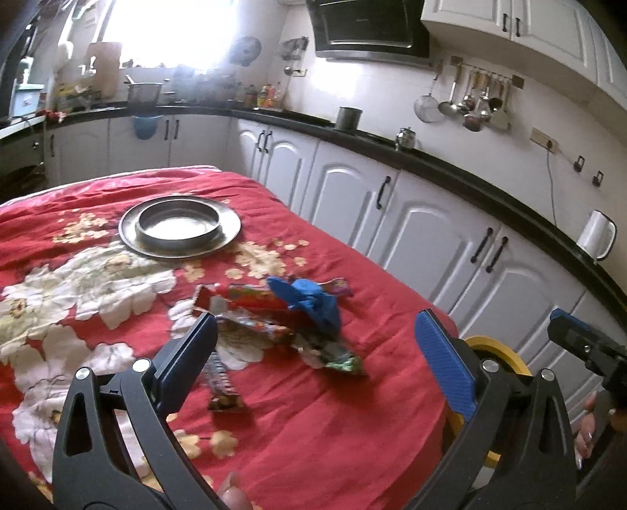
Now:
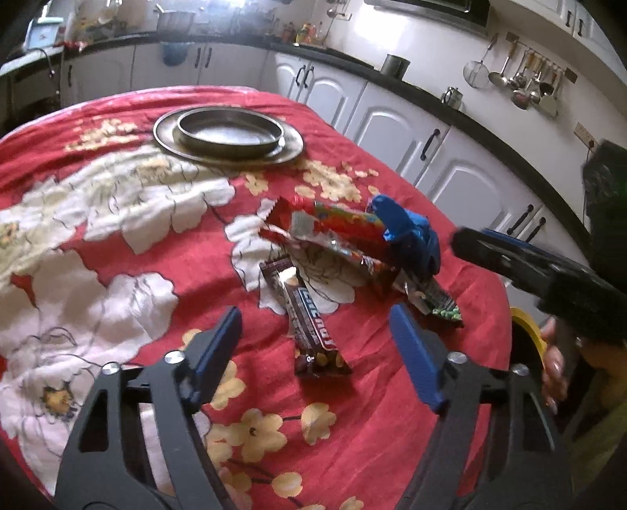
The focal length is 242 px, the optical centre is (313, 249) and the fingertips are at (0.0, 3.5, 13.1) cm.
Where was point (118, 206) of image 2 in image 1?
[96, 295]
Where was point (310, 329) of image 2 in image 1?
[215, 380]
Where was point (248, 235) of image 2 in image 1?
[183, 315]
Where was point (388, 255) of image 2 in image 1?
[294, 320]
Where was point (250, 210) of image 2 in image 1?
[187, 295]
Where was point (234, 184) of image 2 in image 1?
[176, 275]
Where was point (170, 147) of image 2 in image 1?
[130, 244]
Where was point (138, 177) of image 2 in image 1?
[108, 271]
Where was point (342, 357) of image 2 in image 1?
[243, 400]
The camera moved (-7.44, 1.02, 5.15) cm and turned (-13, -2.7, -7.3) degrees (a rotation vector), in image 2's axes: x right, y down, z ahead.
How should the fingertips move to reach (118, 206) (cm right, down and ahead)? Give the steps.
Same point in image 1: (96, 295)
Lens distortion: too large to triangulate
Depth ~ 13.1 cm
Right of the camera ~ -14.2 cm
Down from the camera ~ -3.1 cm
From the fingertips = (right, down, depth) - fingertips = (-14.2, -3.1, 13.1) - (0.0, 3.5, 13.1) = (-14.2, -6.6, 0.0) cm
Would closing now pinch that exact spot? no
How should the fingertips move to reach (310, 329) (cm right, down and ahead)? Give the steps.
Same point in image 1: (215, 380)
Lens distortion: too large to triangulate
Depth ~ 12.3 cm
Right of the camera = (x - centre x) * depth / focal length = (310 - 313) * 12.3 / 242 = -0.2 cm
Down from the camera = (y - centre y) * depth / focal length = (329 - 249) * 12.3 / 242 = 4.1 cm
From the fingertips = (right, down, depth) - fingertips = (-0.2, 4.1, 12.3) - (0.0, 3.5, 13.1) = (-0.2, 0.6, -0.8) cm
Would closing now pinch that exact spot? yes
